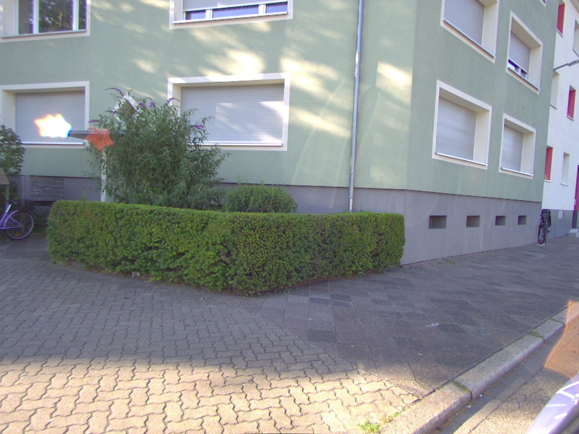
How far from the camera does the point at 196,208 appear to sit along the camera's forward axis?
610cm

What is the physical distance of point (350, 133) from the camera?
7.87 meters

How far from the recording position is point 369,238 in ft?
21.5

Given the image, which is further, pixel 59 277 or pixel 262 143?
pixel 262 143

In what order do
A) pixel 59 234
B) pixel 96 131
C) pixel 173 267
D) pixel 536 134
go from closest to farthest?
pixel 173 267, pixel 59 234, pixel 96 131, pixel 536 134

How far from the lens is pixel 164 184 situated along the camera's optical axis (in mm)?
6217

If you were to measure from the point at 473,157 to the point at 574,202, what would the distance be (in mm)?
12414

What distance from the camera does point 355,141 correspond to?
7.74 meters

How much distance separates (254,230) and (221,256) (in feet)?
1.86

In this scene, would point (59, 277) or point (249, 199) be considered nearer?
point (59, 277)

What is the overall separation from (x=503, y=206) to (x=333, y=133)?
6.81 metres

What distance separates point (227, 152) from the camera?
730cm

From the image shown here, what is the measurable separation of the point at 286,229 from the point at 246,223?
678 mm

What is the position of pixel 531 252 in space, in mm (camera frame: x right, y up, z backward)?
(7298, -1032, -11018)

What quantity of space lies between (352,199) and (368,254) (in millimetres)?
1355

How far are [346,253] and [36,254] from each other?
5614 mm

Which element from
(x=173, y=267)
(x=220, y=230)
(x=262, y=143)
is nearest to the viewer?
(x=220, y=230)

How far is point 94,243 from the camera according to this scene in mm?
5394

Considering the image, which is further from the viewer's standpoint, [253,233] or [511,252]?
[511,252]

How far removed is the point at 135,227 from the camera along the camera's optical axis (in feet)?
16.8

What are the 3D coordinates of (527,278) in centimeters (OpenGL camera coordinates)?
(486, -120, -746)

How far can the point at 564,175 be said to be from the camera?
1757 centimetres

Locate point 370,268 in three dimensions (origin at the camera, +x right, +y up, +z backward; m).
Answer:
(1.58, -0.98, -7.13)
